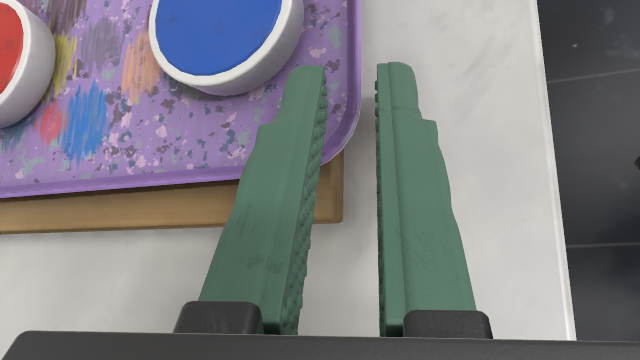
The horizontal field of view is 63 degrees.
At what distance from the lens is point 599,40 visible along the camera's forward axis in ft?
3.062

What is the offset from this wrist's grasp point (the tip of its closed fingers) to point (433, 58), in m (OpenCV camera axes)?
(0.031, -0.015, 0.022)

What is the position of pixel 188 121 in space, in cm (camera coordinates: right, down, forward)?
(-5.1, -2.3, 20.2)

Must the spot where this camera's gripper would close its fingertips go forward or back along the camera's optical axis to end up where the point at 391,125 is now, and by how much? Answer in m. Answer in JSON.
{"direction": "back", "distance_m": 0.038}

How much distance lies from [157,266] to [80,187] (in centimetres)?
4.3

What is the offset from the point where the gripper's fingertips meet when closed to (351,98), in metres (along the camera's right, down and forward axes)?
(0.001, 0.001, 0.013)

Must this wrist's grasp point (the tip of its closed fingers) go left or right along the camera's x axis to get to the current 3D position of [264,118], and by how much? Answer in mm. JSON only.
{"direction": "left", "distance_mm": 30}

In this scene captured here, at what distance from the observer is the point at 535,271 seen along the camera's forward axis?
161 millimetres

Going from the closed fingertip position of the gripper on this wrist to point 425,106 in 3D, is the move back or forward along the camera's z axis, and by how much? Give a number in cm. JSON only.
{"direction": "forward", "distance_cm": 1.9}

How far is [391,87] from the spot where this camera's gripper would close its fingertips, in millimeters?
24

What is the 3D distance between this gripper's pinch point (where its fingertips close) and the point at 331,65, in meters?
0.023

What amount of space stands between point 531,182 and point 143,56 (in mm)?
159

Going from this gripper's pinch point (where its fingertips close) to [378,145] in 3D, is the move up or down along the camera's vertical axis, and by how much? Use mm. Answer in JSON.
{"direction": "down", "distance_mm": 21}

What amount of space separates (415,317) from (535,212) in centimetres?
10.4

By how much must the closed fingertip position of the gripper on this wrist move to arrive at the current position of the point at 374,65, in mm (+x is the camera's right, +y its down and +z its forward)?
(10, -14, 29)

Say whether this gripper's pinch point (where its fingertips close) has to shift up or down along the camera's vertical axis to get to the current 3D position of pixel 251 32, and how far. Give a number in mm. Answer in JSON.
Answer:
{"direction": "up", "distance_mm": 21}

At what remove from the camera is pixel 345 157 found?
19.1cm

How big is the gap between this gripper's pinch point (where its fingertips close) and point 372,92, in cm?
2.9

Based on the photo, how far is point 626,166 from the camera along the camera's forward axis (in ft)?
2.873

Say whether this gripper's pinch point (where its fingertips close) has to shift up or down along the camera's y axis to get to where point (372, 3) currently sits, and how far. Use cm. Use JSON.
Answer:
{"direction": "up", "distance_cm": 3.9}
